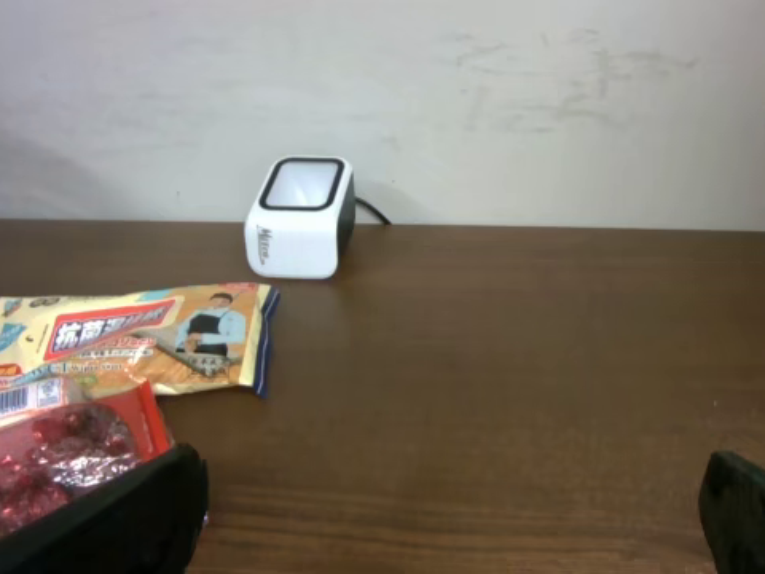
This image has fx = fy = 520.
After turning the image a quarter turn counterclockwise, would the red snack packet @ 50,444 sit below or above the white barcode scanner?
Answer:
Below.
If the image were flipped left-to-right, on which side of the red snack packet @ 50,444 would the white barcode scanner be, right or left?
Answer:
Left.
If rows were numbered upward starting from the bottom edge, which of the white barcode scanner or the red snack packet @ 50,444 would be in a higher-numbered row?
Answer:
The white barcode scanner.
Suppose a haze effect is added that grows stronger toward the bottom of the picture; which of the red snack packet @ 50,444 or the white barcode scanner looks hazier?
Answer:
The red snack packet.
